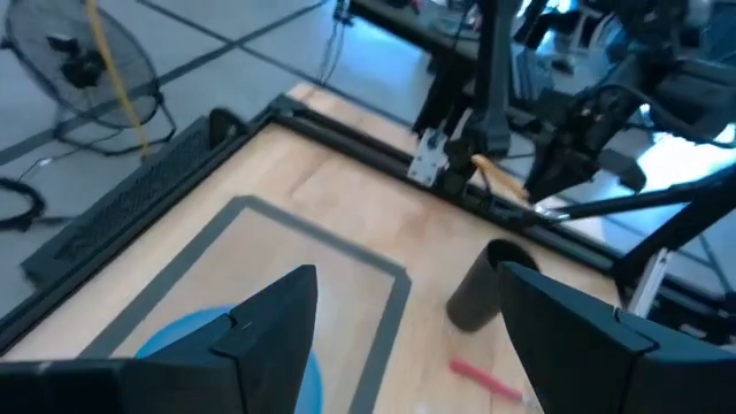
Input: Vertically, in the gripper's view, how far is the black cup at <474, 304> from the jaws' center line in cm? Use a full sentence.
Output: According to the wrist camera, the black cup at <474, 304> sits relative to the claw's center line at 22.1 cm down.
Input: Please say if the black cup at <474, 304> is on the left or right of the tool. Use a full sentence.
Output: The black cup at <474, 304> is positioned to the gripper's right.
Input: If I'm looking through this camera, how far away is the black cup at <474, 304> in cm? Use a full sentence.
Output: Along the camera's viewing axis, the black cup at <474, 304> is 48.0 cm out.
